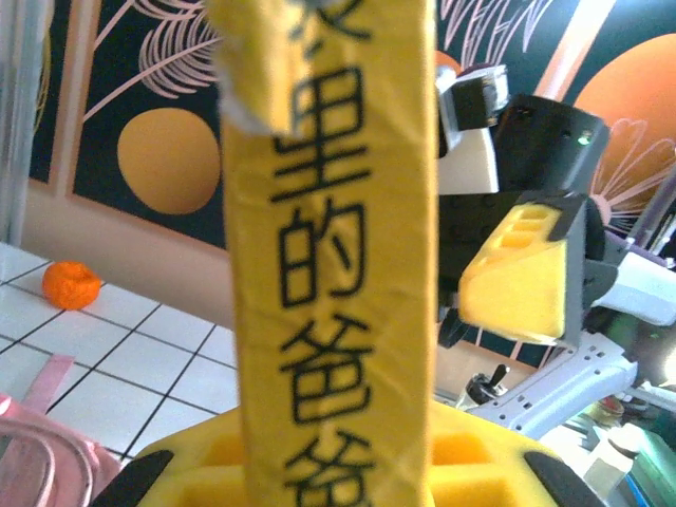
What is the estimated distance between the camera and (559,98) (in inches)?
25.13

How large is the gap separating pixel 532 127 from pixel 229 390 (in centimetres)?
51.0

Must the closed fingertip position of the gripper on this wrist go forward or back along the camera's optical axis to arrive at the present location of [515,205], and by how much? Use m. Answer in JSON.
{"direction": "forward", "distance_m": 0.091}

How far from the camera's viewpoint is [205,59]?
649 mm

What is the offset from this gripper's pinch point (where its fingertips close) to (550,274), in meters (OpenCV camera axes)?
(0.068, -0.028, 0.041)

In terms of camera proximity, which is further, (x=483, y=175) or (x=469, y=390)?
(x=469, y=390)

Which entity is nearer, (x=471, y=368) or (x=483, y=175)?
(x=483, y=175)

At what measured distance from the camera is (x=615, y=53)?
615 mm

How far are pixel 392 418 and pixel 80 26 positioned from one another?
2.672 ft

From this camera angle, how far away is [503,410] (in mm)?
450

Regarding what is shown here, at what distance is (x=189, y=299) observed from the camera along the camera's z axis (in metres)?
0.760

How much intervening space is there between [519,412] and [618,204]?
44.4cm

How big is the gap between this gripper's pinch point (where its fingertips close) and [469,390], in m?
0.614

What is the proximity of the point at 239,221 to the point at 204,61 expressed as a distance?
0.700 meters

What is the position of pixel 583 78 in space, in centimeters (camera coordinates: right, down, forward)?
(37.6, -26.9, 62.8)

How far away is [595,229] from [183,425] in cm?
48.5

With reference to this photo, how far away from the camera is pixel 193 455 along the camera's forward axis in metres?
0.063

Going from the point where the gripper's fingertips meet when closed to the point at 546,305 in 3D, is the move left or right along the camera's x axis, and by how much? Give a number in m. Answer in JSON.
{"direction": "right", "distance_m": 0.067}

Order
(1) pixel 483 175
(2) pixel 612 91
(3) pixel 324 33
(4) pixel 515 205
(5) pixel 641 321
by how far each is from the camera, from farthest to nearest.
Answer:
1. (2) pixel 612 91
2. (5) pixel 641 321
3. (1) pixel 483 175
4. (4) pixel 515 205
5. (3) pixel 324 33

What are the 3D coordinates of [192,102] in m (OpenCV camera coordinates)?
(-0.232, -0.248, 0.673)

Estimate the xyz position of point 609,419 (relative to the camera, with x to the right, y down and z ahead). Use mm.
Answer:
(555, 333, 838)

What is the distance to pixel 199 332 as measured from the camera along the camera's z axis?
685 millimetres

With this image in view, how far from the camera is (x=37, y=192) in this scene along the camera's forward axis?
729 mm

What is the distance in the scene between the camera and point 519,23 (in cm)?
60.8

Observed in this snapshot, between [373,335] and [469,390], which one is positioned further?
[469,390]

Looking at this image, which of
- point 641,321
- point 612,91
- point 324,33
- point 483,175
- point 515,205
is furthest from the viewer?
point 612,91

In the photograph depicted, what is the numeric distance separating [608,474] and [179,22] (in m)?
0.944
